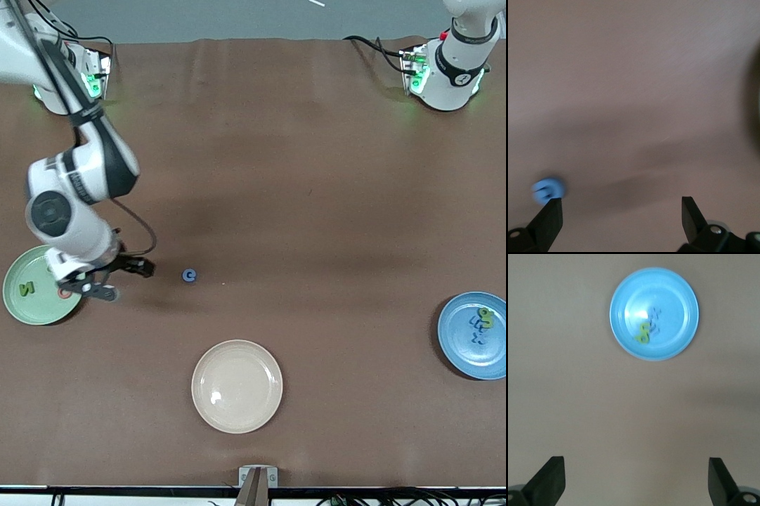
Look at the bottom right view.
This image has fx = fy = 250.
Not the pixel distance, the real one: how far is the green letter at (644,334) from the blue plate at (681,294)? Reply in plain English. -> In the real scene, the green letter at (644,334) and the blue plate at (681,294) are separated by 4.8 inches, point to point.
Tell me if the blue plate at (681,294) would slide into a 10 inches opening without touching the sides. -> Yes.
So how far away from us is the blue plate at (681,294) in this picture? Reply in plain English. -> The distance between the camera and the blue plate at (681,294) comes out to 21.5 inches.
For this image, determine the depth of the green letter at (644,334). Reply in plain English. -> The distance between the camera and the green letter at (644,334) comes out to 22.5 inches.
